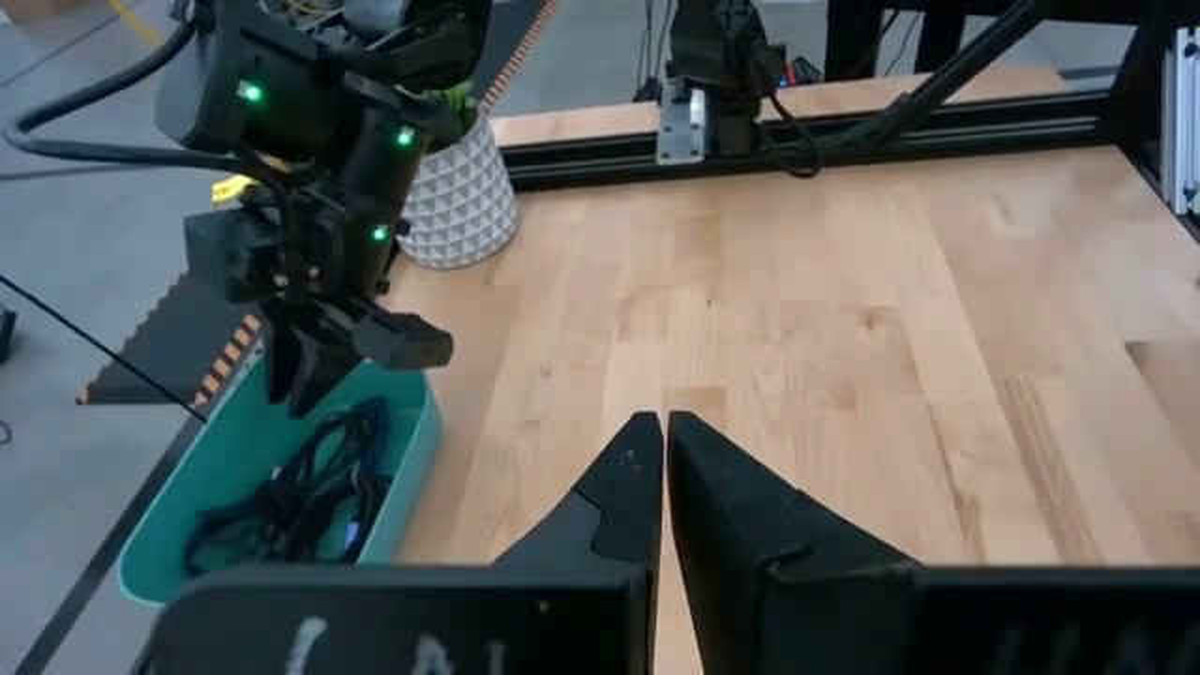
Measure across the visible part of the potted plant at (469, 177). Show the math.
True size ≈ 15.3 cm
Edge pixels: (449, 267), (484, 111)
Apparent size = √((484 - 449)² + (267 - 111)²) = 160 px
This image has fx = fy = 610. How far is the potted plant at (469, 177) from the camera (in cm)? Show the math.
Distance = focal length · true size / apparent size = 610 · 15.3 / 160 = 58.3 cm
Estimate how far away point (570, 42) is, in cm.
305.8
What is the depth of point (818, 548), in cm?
6.0
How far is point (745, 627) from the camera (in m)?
0.066
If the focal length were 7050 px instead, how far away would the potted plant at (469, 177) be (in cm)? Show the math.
Distance = focal length · true size / apparent size = 7050 · 15.3 / 160 = 674.2 cm
